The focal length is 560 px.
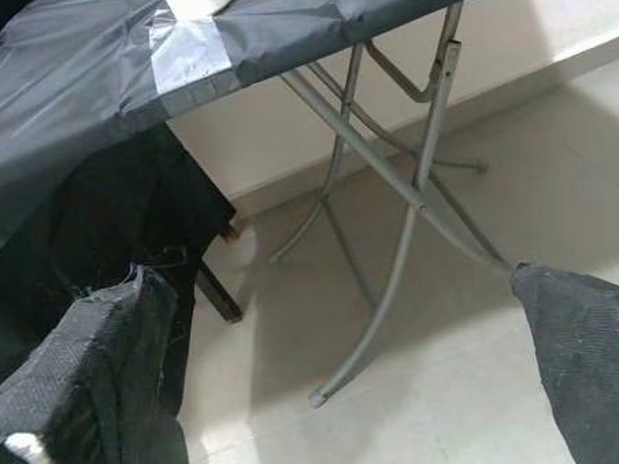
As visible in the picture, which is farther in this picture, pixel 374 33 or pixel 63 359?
pixel 374 33

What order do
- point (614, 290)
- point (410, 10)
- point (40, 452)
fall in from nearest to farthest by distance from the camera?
point (40, 452) → point (614, 290) → point (410, 10)

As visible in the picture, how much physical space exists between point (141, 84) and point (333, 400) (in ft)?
2.671

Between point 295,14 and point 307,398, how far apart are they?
0.843 m

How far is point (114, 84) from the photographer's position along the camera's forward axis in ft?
1.512

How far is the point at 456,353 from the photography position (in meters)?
1.080

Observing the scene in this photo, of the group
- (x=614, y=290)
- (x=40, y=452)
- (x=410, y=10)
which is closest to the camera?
(x=40, y=452)

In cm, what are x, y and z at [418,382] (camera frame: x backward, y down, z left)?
(-106.3, 28.5, -20.4)

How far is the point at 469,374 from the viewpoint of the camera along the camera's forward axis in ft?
3.412

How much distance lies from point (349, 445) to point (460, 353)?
271 mm

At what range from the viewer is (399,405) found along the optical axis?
1.040 m

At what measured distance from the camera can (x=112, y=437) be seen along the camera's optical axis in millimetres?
75

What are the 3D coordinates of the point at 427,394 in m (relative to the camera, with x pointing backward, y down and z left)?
(-1.037, 0.300, -0.217)

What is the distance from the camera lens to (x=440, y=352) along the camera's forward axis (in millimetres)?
1095

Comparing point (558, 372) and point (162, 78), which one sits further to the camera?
point (162, 78)

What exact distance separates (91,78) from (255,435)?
2.665 ft

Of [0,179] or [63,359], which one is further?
[0,179]

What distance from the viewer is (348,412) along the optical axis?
1.065m

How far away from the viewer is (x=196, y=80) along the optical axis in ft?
1.368

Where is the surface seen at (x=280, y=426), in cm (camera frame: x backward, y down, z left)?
(-109.4, 37.7, 5.9)

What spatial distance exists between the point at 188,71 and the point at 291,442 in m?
0.820

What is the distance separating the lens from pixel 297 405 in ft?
3.659

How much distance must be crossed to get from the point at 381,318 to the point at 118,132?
67.4cm
